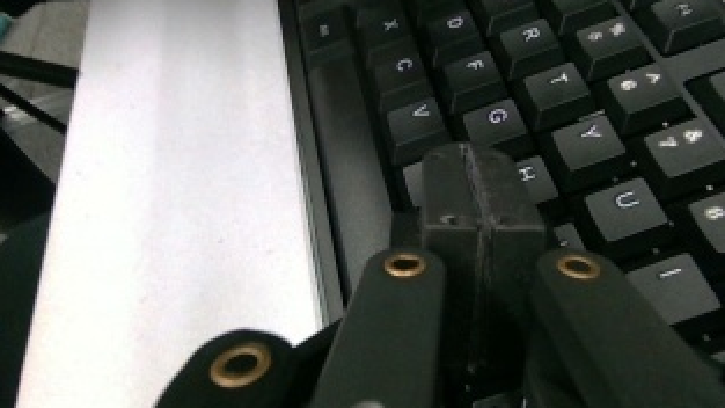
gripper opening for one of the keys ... 0.016 meters
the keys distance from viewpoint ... 0.133 meters
